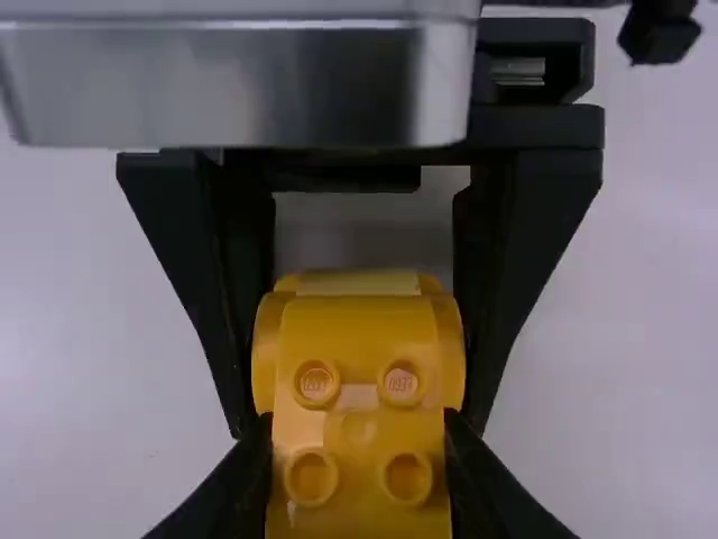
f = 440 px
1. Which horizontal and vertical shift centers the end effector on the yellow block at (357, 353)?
Correction is 0.0 in to the left and 0.9 in up.
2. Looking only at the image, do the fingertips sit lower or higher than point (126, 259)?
In the image, the fingertips appear lower than point (126, 259).
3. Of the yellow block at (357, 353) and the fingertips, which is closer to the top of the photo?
The yellow block at (357, 353) is closer to the top edge than the fingertips.
